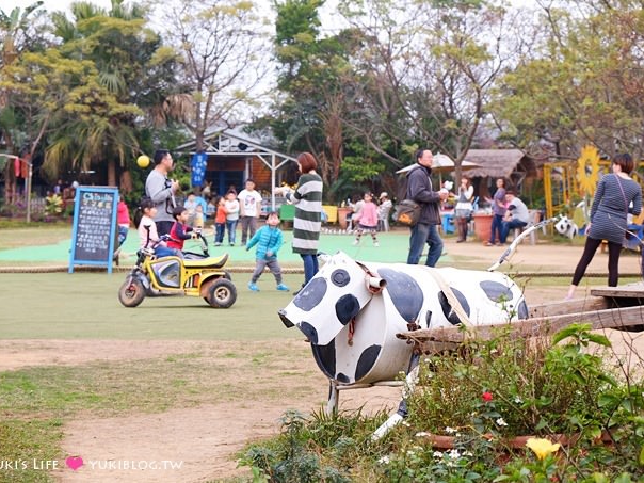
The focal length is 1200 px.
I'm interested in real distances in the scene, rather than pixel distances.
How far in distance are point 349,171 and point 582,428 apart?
4231 centimetres

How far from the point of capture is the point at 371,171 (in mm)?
46370

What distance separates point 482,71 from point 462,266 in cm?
1946

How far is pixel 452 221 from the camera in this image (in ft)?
125

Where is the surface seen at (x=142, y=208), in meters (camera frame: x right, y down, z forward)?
(-2.47, -0.45, 16.46)

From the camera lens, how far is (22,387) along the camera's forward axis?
774cm

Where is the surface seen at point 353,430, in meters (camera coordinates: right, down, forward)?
(0.15, 0.89, 5.62)

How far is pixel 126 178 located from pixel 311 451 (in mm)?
42564

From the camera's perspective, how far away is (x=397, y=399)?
23.3 ft

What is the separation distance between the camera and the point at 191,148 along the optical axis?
4823 cm

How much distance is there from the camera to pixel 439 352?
5530mm

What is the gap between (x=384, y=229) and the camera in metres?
40.8

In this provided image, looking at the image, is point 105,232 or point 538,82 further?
point 538,82

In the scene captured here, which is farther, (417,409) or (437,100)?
(437,100)

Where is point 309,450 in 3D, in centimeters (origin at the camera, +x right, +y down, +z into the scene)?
(-6, 94, 538)

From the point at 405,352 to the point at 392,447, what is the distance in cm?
58

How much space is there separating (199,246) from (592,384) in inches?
911

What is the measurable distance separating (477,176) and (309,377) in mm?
38777

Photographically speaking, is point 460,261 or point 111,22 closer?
point 460,261

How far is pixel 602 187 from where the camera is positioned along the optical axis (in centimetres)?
1207

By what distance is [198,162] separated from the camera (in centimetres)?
4536

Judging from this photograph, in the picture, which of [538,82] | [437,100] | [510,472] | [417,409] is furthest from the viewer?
[437,100]

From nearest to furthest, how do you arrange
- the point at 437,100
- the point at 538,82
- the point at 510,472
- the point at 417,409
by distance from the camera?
the point at 510,472, the point at 417,409, the point at 538,82, the point at 437,100
